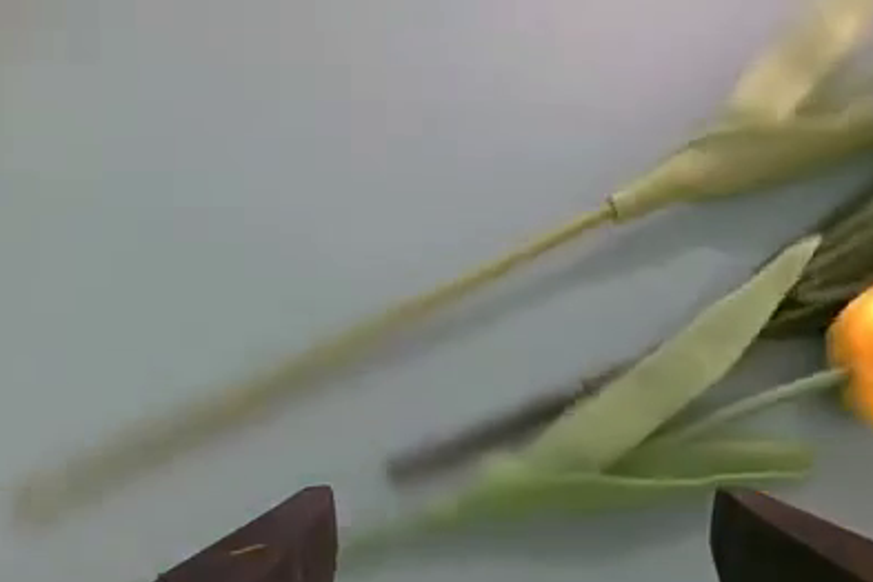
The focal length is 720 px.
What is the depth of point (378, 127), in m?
0.209
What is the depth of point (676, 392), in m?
0.175
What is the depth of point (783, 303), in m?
0.186
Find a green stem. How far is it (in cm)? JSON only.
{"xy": [143, 447], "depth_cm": 19.2}
